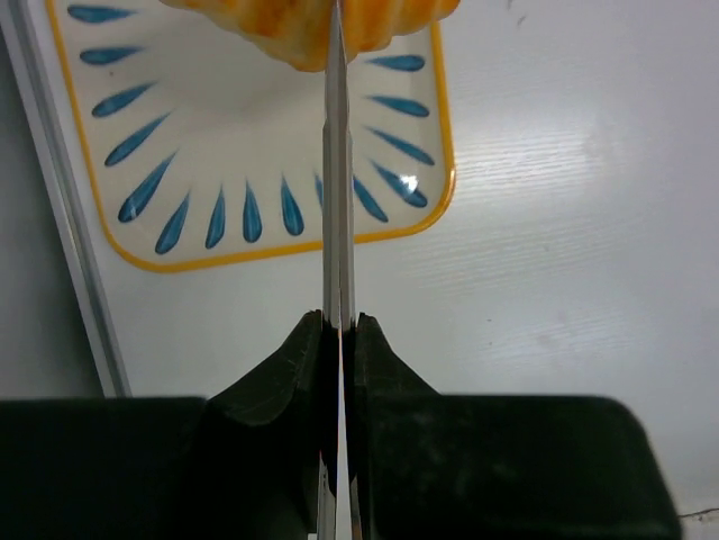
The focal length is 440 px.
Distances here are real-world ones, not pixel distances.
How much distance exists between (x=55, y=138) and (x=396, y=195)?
258 millimetres

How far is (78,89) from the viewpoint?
1.033 feet

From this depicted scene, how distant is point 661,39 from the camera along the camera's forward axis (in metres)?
0.346

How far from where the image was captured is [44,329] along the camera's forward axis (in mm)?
356

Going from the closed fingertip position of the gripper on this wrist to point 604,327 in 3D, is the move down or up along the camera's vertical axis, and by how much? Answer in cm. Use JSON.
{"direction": "down", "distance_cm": 3.2}

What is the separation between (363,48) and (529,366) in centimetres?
30.3

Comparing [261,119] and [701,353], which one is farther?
[701,353]

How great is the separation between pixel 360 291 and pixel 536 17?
0.253 meters

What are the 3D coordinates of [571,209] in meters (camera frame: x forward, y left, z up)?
(0.363, -0.172, 0.050)

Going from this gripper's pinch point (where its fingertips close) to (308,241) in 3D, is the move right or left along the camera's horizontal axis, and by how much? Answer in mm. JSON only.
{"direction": "left", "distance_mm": 37}

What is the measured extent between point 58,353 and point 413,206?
31.9 cm

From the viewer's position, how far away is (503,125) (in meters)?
0.347

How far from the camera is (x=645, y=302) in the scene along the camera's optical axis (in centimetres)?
38.3

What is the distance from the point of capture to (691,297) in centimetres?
38.6

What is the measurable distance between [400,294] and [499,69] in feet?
0.631

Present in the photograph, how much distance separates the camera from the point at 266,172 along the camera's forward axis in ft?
1.104

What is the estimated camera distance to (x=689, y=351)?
0.395m

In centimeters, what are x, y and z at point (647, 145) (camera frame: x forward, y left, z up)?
(35.9, -23.4, 10.3)

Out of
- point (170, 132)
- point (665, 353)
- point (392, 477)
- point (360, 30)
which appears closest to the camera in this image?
point (392, 477)

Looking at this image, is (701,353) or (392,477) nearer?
(392,477)

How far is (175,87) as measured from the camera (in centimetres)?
32.1

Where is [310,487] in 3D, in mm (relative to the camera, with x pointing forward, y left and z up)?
(83, 10, -41)

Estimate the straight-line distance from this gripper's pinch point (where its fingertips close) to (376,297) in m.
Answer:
0.213

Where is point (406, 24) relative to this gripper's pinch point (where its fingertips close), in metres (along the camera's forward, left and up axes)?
(0.039, -0.025, 0.124)

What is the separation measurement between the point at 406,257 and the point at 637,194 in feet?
0.664

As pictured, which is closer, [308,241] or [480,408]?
[480,408]

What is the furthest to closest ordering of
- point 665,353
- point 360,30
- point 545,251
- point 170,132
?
point 665,353 > point 545,251 > point 170,132 > point 360,30
